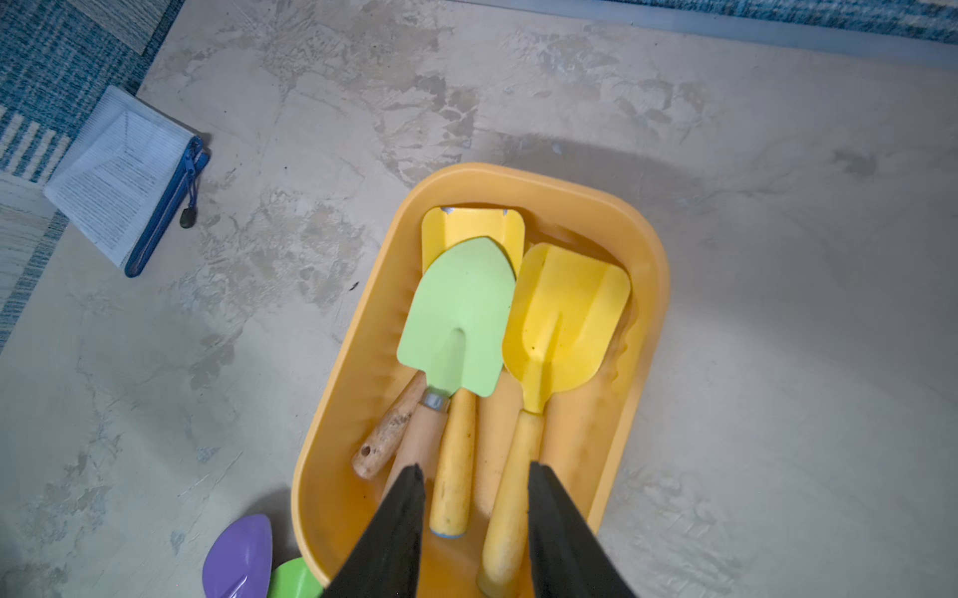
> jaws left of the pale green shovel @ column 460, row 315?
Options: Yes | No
No
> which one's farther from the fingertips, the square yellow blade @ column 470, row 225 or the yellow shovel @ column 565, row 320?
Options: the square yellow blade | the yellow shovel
the square yellow blade
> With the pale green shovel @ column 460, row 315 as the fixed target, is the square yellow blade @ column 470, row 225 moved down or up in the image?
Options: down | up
down
